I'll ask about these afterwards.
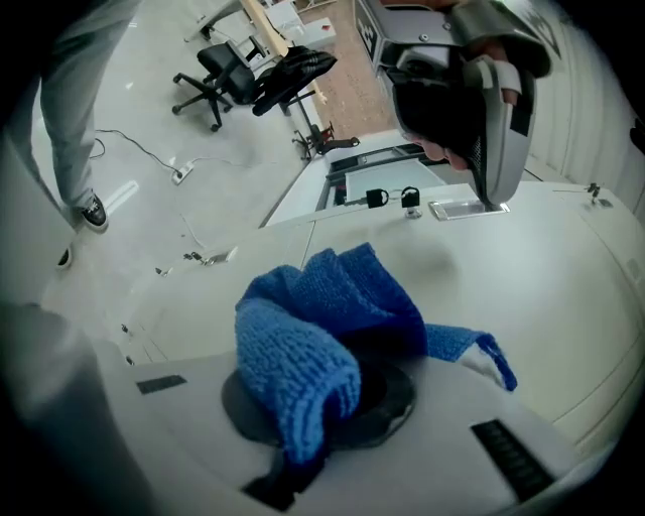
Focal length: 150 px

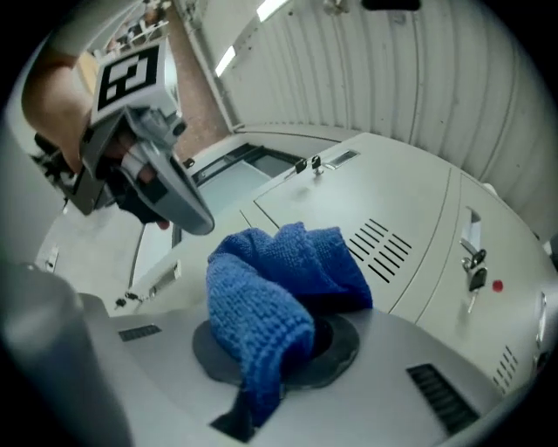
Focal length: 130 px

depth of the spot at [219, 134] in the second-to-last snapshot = 1.1 metres
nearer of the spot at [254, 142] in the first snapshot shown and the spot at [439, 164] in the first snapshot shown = The spot at [254, 142] in the first snapshot shown
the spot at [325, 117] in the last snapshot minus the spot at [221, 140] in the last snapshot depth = -2.0 metres
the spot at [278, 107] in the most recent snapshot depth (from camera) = 1.9 metres
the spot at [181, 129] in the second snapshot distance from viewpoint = 0.1 metres
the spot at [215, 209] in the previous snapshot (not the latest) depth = 1.0 metres
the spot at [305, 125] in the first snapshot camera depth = 2.9 metres
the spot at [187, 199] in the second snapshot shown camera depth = 0.1 metres
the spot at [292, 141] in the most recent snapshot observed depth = 1.9 metres
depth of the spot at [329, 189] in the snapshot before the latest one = 2.6 metres
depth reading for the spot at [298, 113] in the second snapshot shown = 1.7 metres
